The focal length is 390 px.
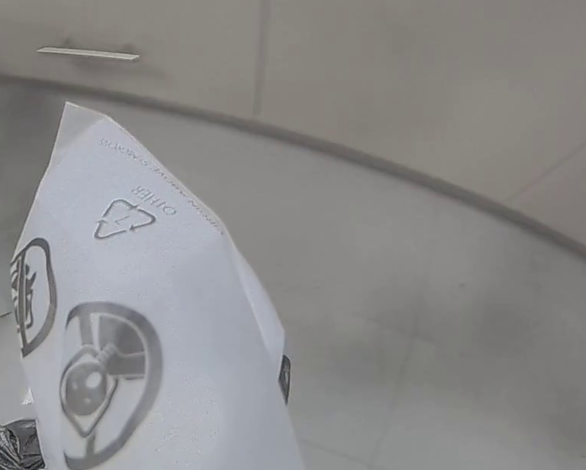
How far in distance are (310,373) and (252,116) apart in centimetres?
37.3

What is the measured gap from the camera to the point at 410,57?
0.39 metres

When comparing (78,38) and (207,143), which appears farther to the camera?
(207,143)

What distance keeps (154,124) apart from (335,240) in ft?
1.21

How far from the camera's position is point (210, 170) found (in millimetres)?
665

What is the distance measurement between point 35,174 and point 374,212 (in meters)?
0.61

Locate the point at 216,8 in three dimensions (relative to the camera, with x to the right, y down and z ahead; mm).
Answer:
(-61, -229, 379)

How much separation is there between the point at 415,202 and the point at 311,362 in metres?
0.32

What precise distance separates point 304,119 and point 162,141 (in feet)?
0.91

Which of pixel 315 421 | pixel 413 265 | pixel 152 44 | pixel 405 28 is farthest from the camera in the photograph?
pixel 413 265

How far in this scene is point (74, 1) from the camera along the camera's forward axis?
384 mm

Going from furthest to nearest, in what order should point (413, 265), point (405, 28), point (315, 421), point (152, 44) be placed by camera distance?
point (413, 265)
point (315, 421)
point (152, 44)
point (405, 28)

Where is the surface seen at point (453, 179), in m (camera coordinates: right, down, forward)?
(0.211, -0.072, 0.542)

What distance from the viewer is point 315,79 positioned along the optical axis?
0.45m

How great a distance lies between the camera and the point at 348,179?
700 mm

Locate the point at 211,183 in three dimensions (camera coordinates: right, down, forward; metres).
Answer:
(-0.130, -0.087, 0.657)

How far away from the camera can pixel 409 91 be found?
42.9 centimetres

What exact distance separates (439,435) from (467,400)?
0.07 m

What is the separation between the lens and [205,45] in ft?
1.42

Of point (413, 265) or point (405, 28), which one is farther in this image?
point (413, 265)

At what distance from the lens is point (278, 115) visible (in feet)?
1.73

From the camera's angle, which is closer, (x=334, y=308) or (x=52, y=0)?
(x=52, y=0)

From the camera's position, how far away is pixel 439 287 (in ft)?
2.20
